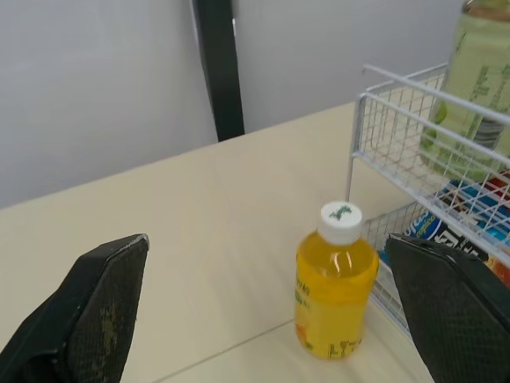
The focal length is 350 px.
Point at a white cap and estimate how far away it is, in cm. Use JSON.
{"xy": [338, 228], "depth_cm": 23.2}
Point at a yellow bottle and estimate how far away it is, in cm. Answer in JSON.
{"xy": [337, 261], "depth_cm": 24.6}
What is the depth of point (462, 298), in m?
0.070
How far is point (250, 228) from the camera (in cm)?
46.8
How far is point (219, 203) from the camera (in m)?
0.517
